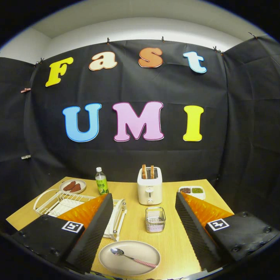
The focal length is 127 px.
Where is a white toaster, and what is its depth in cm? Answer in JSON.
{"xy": [149, 186], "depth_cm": 55.3}
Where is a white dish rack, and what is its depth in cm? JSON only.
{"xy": [64, 203], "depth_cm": 50.7}
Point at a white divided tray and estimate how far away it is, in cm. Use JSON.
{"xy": [194, 192], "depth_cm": 66.2}
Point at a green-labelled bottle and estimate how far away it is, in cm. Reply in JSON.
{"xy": [101, 181], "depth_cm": 62.2}
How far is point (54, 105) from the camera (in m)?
0.780
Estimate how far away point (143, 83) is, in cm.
80.0
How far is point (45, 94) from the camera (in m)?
0.747
